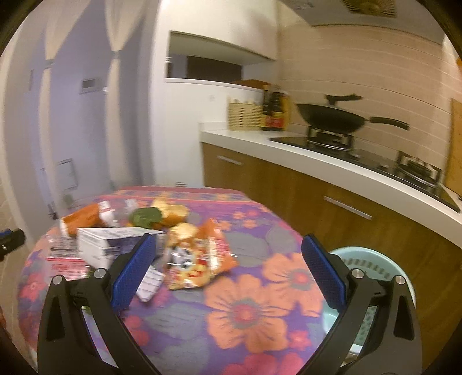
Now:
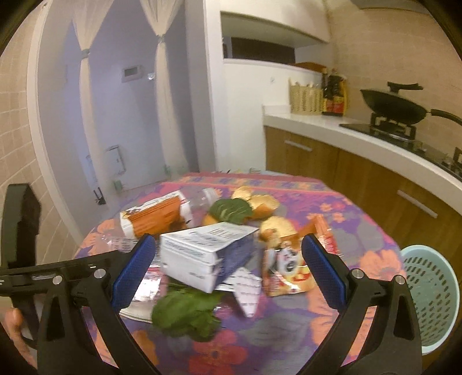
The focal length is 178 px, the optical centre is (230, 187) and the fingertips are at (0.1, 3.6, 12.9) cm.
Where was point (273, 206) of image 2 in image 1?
[182, 214]
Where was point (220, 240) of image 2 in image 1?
[117, 235]
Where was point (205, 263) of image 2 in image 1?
[99, 247]
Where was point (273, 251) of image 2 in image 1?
[170, 250]
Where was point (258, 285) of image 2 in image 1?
[159, 279]
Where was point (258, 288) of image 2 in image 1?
[158, 281]
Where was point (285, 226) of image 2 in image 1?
[191, 231]
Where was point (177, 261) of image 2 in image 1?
[86, 248]
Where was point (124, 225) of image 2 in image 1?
[61, 227]
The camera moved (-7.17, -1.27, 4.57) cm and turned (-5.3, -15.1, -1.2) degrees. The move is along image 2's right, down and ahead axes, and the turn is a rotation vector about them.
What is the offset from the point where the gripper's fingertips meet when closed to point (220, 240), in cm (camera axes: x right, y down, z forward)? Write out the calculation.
Same point in image 1: (117, 235)
Lens distortion: too large to triangulate
Depth by eye: about 15.5 cm
Right of the camera: about -0.9 cm
Down from the camera: about 4.8 cm
From the fingertips = (right, down, depth) - fingertips = (-0.9, 4.8, 15.5) - (0.1, 3.6, 12.9) = (-1.0, 1.2, 2.6) cm
If I closed now, would that point be between the fingertips? no
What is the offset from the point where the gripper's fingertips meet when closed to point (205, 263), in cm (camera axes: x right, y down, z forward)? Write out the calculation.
Same point in image 1: (99, 247)
Lens distortion: too large to triangulate
Depth by eye: about 12.2 cm
Right of the camera: about -1.9 cm
Down from the camera: about 5.6 cm
From the fingertips = (right, down, depth) - fingertips = (-1.9, 5.6, 12.2) - (0.1, 3.6, 12.9) = (-2.0, 2.0, -0.7) cm
If I closed now, would that point be between the fingertips? maybe
